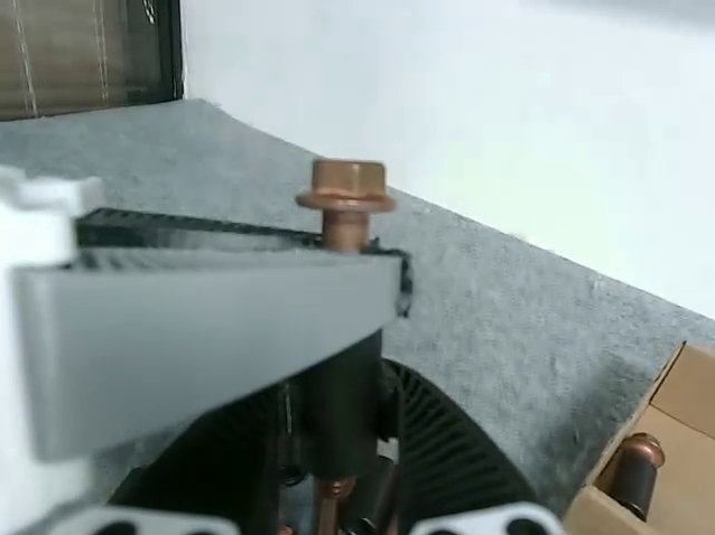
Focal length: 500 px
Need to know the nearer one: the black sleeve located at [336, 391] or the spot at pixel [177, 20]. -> The black sleeve located at [336, 391]
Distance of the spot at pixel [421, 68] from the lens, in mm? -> Approximately 491 mm
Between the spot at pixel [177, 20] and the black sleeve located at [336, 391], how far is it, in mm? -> Approximately 695 mm
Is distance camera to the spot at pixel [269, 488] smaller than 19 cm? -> Yes
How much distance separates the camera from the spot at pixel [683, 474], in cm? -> Approximately 26.4 cm
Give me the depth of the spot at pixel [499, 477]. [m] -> Approximately 0.085 m
